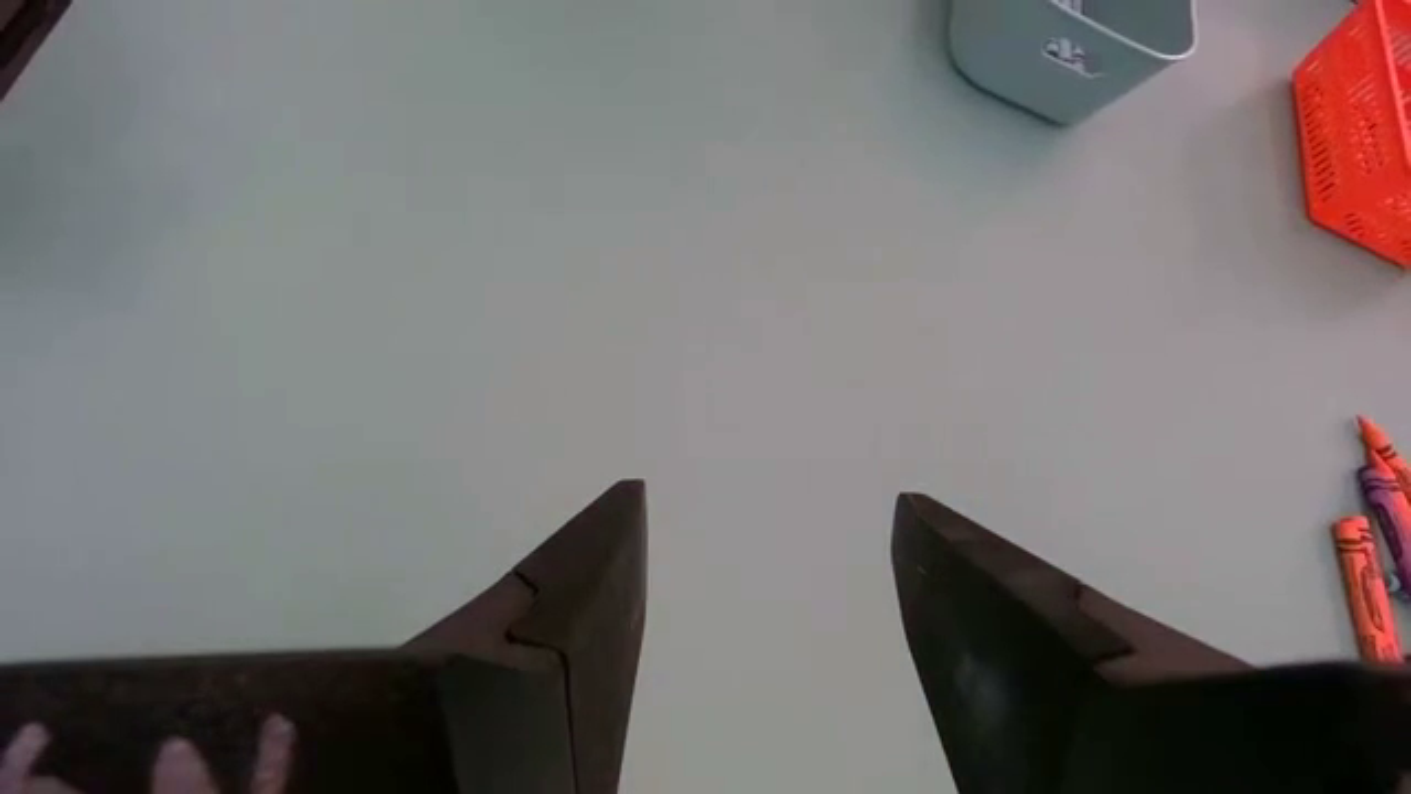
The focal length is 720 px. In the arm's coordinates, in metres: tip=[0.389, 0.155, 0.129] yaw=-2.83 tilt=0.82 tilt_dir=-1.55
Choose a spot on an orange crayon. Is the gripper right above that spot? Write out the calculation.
Orange crayon: pixel (1370, 607)
Spot straight below the gripper: (624, 619)
Error right in the image ≈ 0.341 m
Error up in the image ≈ 0.017 m
Image right, in the arm's axes = (cos(yaw), sin(yaw)) = (cos(-2.83), sin(-2.83)) = (-0.952, -0.307)
Image up, in the arm's axes = (-sin(yaw), cos(yaw)) = (0.307, -0.952)
Move = error right × image right + error up × image up = 0.341 × (-0.952, -0.307) + 0.017 × (0.307, -0.952) = (-0.319, -0.121) m
New position = tip + move = (0.389, 0.155) + (-0.319, -0.121) = (0.070, 0.034) m
Distance to move = √((-0.319)² + (-0.121)²) = 0.341 m
Lined up (within 0.02 m)? 0.341 ≥ 0.02, so no
